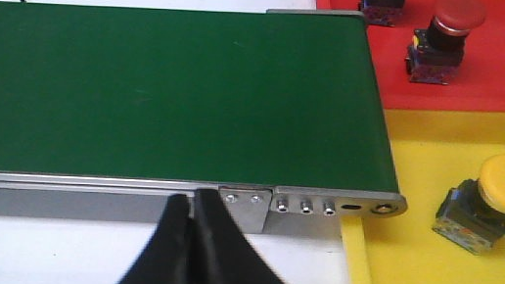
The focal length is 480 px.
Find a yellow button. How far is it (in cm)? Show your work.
Location: (492, 169)
Opposite edges: (491, 158), (491, 207)
Span in the image = 207 − 158 = 49 px
Actual span ≈ 2.9 cm
Depth = focal length × actual span ÷ span in the image = 480 × 2.9 ÷ 49 = 28.4 cm
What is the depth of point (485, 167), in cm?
29.3
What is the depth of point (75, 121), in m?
0.32
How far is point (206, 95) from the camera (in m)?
0.33
